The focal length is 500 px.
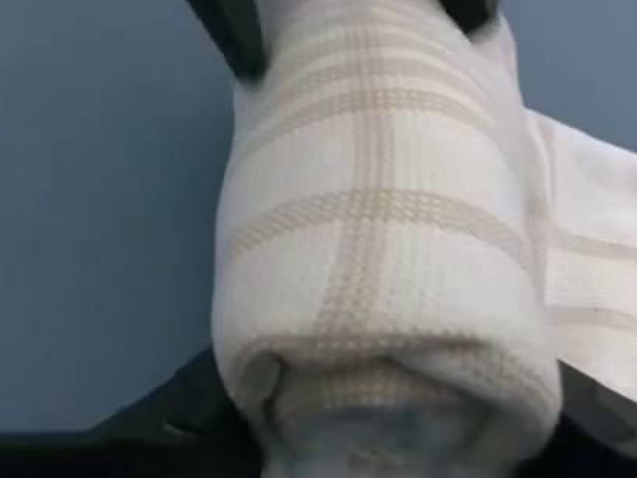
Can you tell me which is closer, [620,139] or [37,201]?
[37,201]

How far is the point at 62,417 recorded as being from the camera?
10.8 centimetres

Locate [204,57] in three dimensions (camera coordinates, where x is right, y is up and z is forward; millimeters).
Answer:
(-38, 60, 167)

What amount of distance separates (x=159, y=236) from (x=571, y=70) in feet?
0.555

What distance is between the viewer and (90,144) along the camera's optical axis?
0.143m

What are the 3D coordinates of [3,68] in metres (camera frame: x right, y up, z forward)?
(-0.095, 0.051, 0.152)

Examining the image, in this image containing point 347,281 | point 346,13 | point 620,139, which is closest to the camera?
point 347,281

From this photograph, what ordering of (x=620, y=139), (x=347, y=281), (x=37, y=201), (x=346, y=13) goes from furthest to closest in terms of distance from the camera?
(x=620, y=139) → (x=37, y=201) → (x=346, y=13) → (x=347, y=281)

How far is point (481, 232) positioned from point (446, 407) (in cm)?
2.5

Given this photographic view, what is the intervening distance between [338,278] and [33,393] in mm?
84

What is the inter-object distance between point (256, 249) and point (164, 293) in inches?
2.38

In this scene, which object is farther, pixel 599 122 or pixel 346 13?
pixel 599 122

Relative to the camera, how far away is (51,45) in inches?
6.28

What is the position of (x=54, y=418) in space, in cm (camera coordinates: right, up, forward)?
(-5.7, -3.9, 10.8)

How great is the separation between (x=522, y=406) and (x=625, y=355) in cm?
9.6

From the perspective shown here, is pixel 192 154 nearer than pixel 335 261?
No

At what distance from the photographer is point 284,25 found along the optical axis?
0.323ft

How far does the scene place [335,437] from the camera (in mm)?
75

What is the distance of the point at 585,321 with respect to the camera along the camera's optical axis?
0.142 m

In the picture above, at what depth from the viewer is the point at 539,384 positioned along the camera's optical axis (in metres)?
0.064

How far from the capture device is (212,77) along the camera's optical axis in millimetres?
163

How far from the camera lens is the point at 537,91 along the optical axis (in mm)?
187
